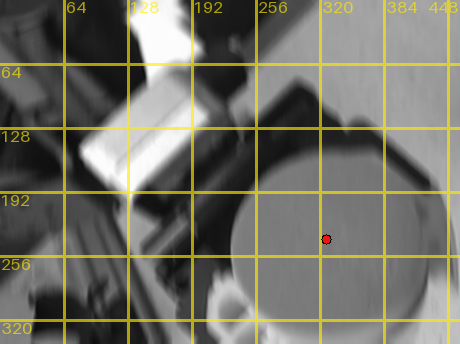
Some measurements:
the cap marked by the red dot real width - 57 millimetres
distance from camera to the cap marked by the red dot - 144 millimetres
